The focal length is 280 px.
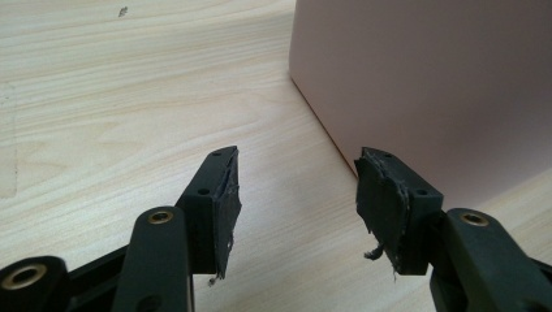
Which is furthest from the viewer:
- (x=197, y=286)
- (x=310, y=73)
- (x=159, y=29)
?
(x=159, y=29)

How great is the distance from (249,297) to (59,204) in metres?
0.107

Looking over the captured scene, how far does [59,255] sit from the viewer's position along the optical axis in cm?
12.9

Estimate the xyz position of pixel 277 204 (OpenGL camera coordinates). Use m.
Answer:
(0.001, -0.026, -0.152)

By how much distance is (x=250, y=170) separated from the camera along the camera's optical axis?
0.162 meters

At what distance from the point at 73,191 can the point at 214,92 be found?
10.1cm

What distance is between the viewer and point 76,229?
136mm

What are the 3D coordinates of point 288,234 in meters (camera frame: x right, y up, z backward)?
(0.006, -0.040, -0.144)

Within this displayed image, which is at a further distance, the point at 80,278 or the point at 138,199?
the point at 138,199

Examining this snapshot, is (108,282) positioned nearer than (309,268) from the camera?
Yes

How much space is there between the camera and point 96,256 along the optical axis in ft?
0.427

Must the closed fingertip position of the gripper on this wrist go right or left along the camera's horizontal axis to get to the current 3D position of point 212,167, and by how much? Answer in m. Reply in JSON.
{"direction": "left", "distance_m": 0.029}

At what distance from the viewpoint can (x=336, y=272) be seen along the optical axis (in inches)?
5.33

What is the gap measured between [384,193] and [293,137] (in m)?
0.099

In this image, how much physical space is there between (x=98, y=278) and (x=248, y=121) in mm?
131

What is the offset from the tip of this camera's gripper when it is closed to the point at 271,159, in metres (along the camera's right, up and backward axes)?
(-0.012, 0.006, -0.055)

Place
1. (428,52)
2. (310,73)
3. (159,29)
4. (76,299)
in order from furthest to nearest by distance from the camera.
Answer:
(159,29)
(310,73)
(428,52)
(76,299)

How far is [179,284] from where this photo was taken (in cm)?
5.1

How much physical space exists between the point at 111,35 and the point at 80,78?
0.162 ft

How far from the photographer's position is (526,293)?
48 mm

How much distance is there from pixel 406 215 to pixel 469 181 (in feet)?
0.137

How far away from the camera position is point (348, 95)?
15.1 cm

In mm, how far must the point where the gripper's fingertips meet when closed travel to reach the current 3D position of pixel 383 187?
37

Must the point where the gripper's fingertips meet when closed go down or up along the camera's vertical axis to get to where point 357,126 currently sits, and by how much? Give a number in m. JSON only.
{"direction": "up", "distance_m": 0.023}

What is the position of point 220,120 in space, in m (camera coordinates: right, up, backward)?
(-0.035, 0.023, -0.181)

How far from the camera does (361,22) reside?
12.6cm
